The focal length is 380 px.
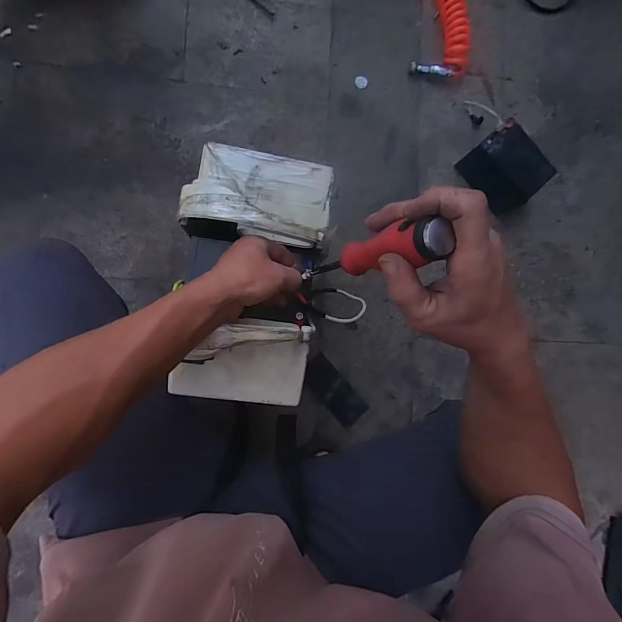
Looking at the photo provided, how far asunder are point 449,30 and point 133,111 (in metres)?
0.661

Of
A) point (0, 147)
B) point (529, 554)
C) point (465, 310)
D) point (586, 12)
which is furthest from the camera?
point (586, 12)

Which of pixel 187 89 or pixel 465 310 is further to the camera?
pixel 187 89

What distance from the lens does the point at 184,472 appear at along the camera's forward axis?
397mm

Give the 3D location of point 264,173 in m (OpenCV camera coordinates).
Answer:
(-0.054, -0.159, 0.436)

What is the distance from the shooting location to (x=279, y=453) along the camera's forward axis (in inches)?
20.08

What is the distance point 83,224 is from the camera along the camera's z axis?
27.66 inches

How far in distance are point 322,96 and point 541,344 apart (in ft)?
2.323

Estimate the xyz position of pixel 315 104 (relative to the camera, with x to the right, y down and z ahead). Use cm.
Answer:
(0.9, -42.9, 77.9)

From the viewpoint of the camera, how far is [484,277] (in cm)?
23.1

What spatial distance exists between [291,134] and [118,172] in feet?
1.142

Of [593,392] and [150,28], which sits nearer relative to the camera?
[150,28]

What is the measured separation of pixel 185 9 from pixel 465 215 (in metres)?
0.843

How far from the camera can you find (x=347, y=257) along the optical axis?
318mm

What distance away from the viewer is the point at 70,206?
2.306 feet

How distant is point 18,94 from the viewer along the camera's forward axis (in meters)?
0.707

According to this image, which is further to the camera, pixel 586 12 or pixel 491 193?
pixel 586 12

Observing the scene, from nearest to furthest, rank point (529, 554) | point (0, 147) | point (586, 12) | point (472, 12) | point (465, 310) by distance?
point (465, 310)
point (529, 554)
point (0, 147)
point (472, 12)
point (586, 12)

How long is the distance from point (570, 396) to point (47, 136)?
3.972 ft

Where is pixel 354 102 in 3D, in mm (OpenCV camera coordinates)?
(92, -440, 793)

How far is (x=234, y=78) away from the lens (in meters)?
0.755

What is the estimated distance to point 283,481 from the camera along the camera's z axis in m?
0.472

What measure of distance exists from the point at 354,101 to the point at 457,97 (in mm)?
226
